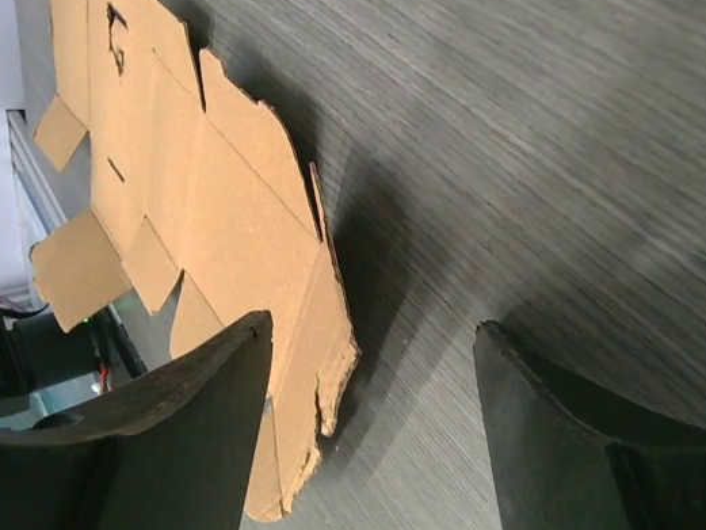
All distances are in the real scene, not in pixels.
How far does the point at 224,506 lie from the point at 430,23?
0.128 m

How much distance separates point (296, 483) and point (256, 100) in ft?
0.510

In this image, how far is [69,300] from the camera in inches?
15.23

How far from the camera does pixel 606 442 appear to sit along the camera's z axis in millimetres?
60

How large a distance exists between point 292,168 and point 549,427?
0.476ft

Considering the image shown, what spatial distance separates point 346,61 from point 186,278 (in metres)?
0.190

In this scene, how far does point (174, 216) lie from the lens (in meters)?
0.311

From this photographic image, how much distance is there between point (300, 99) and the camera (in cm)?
19.6

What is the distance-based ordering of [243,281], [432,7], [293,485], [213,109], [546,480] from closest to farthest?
[546,480]
[432,7]
[293,485]
[213,109]
[243,281]

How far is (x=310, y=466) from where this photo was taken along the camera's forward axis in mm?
205

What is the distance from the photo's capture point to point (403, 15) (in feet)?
0.492

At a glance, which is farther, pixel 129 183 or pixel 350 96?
pixel 129 183

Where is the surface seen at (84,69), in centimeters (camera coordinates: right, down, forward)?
(-18.6, -13.5, 37.4)

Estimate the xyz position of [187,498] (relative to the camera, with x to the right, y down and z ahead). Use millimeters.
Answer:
(-26, 37, 85)

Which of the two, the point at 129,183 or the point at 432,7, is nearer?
the point at 432,7

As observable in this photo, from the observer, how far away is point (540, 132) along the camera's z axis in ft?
0.412

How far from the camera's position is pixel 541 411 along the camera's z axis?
0.274ft

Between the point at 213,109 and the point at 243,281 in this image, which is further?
the point at 243,281

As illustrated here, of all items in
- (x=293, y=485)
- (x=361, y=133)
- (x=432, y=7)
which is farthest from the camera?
(x=293, y=485)

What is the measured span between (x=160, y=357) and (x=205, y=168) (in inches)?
7.38

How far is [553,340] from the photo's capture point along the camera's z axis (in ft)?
0.447

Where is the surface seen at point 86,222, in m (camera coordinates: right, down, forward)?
(-0.205, -0.032, 0.417)

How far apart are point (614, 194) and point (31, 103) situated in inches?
22.60
